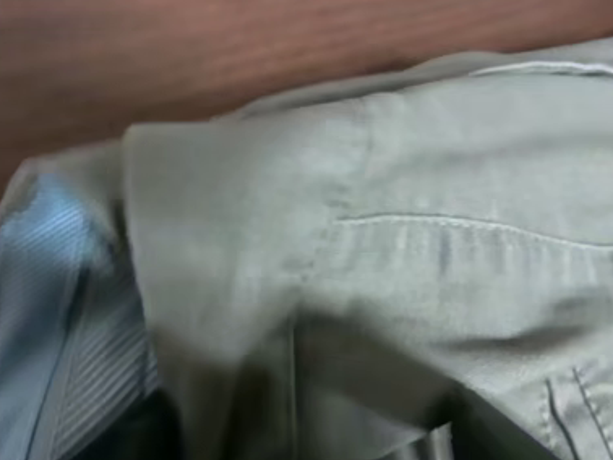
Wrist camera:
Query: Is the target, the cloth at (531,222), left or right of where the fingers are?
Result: Right, no doubt.
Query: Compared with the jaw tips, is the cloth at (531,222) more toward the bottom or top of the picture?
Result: The cloth at (531,222) is nearer the top of the picture than the jaw tips.
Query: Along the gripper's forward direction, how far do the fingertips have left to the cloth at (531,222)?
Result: I'd say 2.9in.
